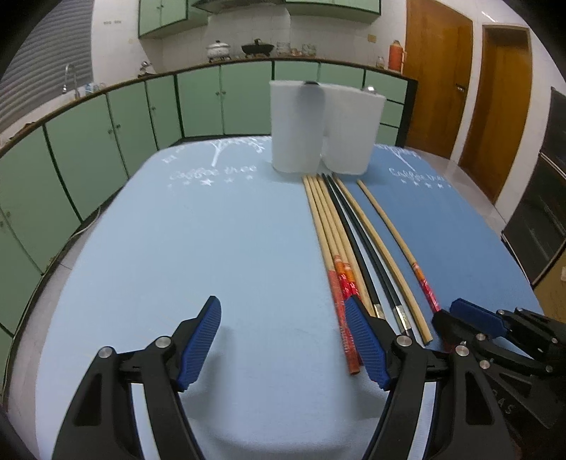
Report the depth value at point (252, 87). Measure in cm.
147.2 centimeters

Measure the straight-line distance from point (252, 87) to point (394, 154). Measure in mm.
1634 millimeters

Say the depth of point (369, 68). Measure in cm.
119.7 centimeters

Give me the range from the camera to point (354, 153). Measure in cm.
26.9 centimeters

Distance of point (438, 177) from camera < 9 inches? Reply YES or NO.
NO

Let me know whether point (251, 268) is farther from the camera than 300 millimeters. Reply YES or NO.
NO

